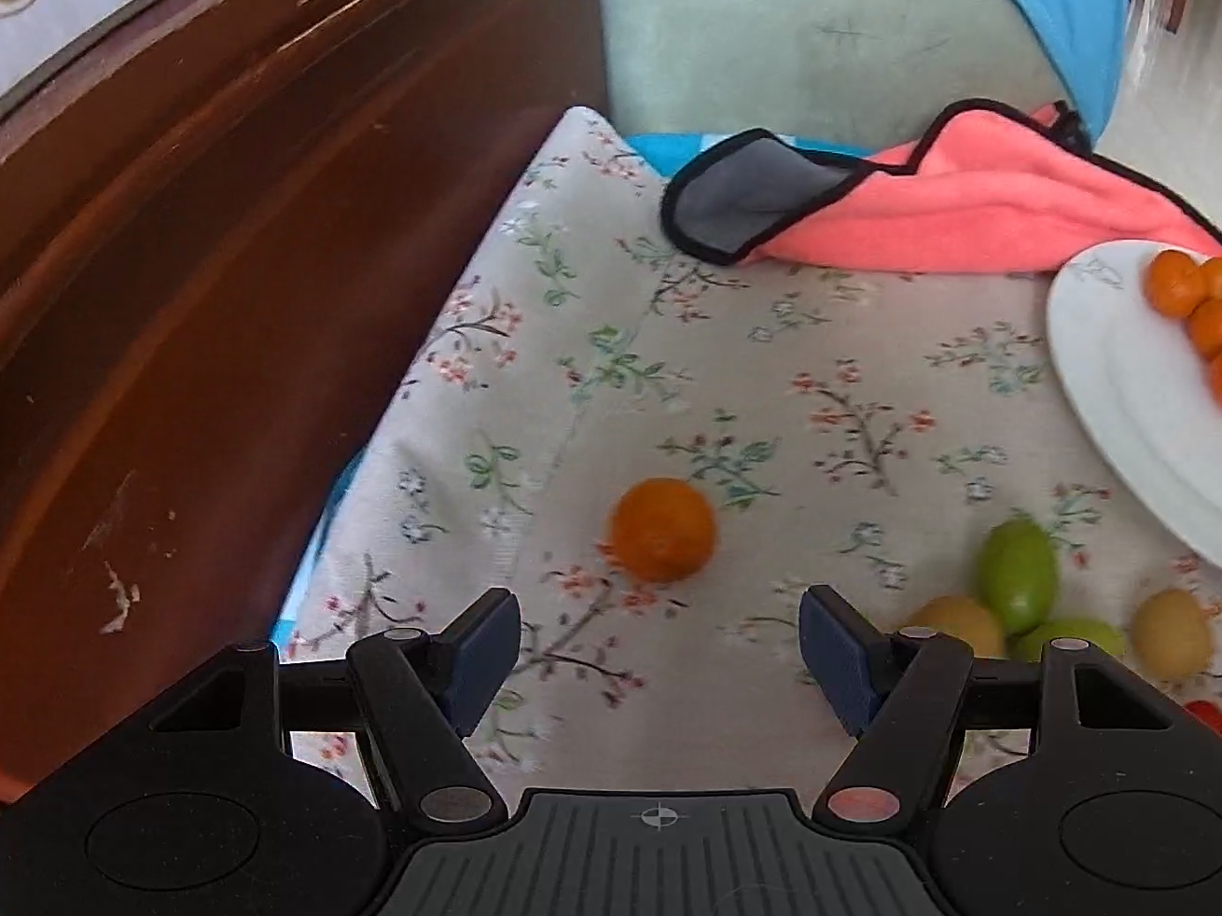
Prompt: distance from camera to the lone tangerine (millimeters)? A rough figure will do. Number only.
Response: 196

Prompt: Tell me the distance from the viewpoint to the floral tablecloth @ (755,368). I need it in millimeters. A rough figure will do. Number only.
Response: 266

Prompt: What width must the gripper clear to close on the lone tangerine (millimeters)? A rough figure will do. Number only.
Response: 33

